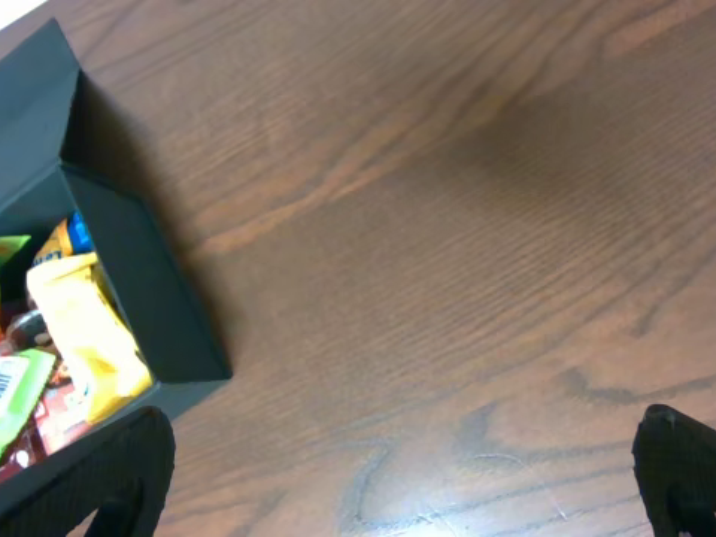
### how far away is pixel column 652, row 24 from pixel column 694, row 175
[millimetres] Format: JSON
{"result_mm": 114}

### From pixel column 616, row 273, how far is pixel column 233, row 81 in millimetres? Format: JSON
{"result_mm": 341}

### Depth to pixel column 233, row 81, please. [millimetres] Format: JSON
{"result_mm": 422}

